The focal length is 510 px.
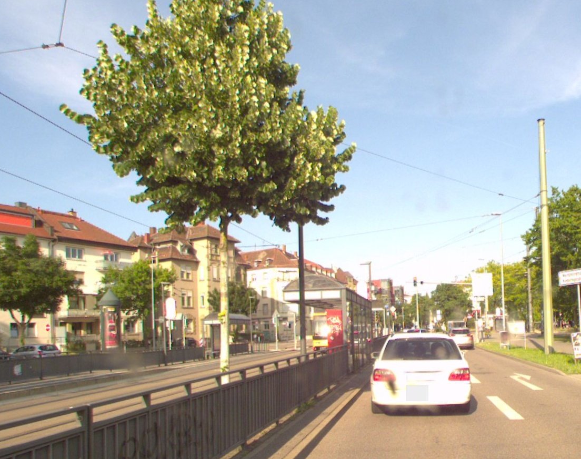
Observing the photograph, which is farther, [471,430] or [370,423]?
[370,423]

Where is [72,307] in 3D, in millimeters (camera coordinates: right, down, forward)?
(-24133, 9367, 65116)

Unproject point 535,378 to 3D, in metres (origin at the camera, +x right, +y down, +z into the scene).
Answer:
(7.32, 4.31, 13.75)

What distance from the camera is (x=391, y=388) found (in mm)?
7834

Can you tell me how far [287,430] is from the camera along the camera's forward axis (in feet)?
23.1

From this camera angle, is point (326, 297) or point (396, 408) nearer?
point (396, 408)

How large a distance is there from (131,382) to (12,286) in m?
32.7

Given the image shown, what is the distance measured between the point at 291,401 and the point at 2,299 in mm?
46934

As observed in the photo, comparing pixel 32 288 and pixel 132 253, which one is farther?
pixel 132 253

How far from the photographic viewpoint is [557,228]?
3106cm

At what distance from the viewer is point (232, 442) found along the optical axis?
561cm

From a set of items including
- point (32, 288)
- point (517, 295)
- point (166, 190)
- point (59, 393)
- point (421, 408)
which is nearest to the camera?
point (166, 190)

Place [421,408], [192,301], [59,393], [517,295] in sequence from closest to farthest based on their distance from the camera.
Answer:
[421,408], [59,393], [517,295], [192,301]

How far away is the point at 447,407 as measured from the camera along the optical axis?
9127 mm

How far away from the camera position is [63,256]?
65.1 meters

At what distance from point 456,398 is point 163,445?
5.00 meters

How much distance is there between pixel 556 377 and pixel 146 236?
71736 mm

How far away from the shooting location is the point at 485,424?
23.5 feet

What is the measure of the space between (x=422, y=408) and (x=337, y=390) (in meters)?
3.50

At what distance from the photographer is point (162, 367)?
2771cm

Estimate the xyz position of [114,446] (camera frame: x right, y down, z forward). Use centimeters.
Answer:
(-117, 147, 365)

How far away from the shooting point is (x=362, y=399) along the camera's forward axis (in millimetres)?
10781

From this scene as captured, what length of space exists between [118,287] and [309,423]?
5344 cm
